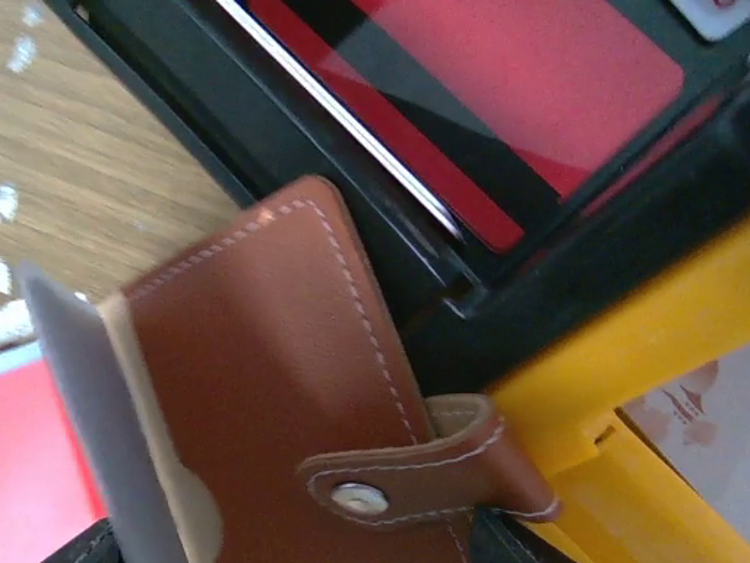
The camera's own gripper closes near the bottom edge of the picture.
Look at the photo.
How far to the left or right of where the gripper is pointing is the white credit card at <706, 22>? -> 3.4 inches right.
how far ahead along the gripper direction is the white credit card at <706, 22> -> Around 2.7 inches forward.
